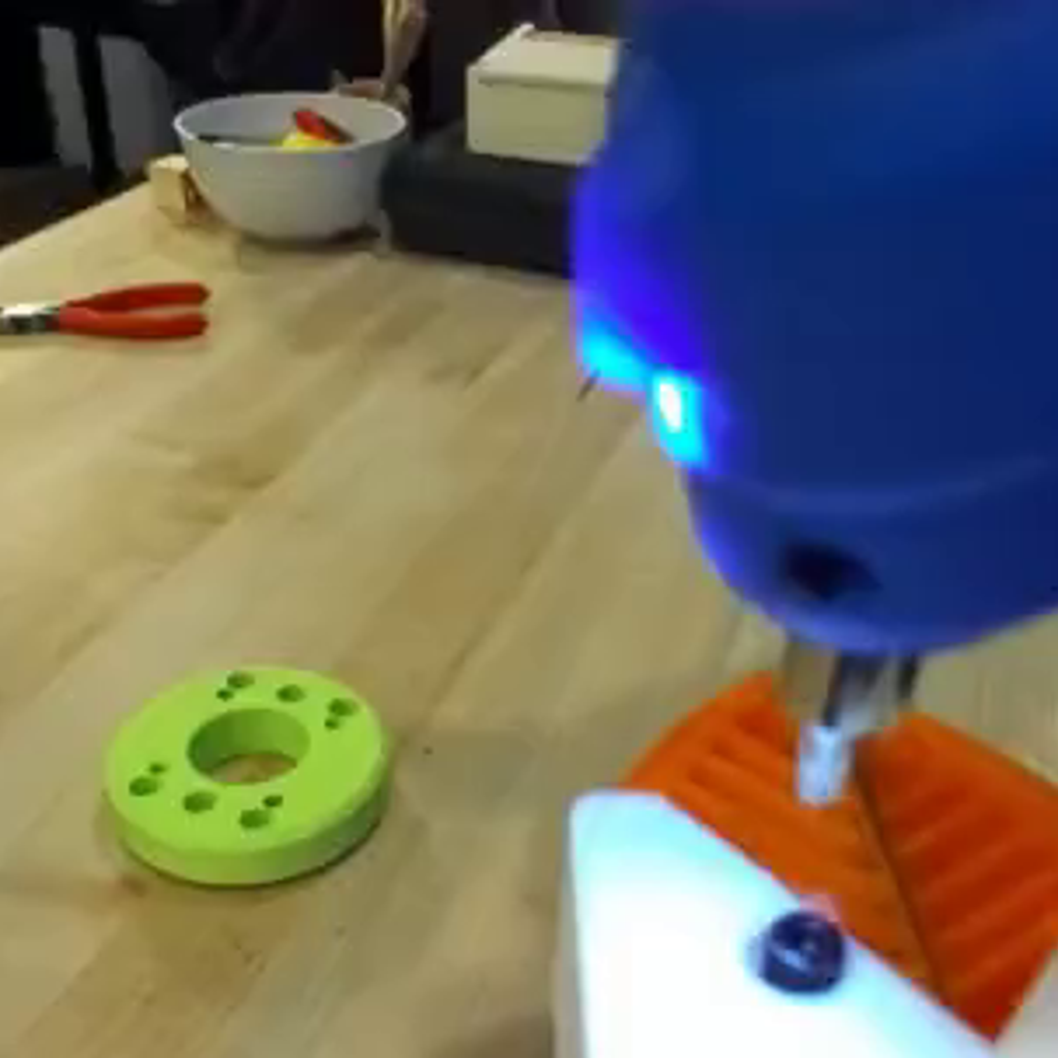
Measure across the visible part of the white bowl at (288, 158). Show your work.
True size: about 12.1 cm
Opposite edges: (190, 167), (382, 167)
Size in the image = 382 - 190 = 192 px
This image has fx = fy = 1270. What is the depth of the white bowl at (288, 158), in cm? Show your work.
Distance from the camera = focal length * true size / size in the image = 1270 * 12.1 / 192 = 80.0 cm
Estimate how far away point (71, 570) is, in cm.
52.0
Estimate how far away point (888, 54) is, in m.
0.060
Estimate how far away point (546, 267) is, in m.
0.814
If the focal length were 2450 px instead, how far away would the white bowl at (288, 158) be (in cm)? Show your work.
Distance from the camera = focal length * true size / size in the image = 2450 * 12.1 / 192 = 154.4 cm
